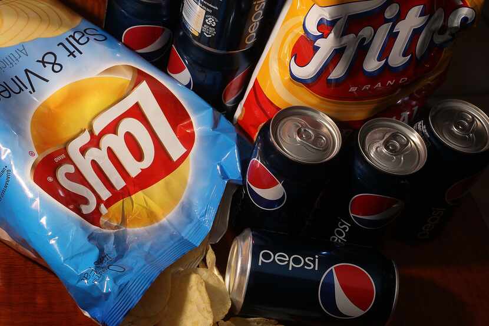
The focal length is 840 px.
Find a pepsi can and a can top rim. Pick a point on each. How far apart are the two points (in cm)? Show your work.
Pepsi can: pixel (309, 280), depth ≈ 57.0 cm
Can top rim: pixel (238, 269), depth ≈ 57.3 cm
Offset across the image ≈ 4.9 cm
Depth offset = 57.3 − 57.0 = 0.3 cm
Distance = √(offset across the image² + depth offset²) = √(4.9² + 0.3²) = 4.9 cm
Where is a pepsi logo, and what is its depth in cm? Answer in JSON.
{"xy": [346, 291], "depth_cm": 57.0}
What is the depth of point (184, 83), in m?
0.64
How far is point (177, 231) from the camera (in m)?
0.59
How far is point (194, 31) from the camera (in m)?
0.60
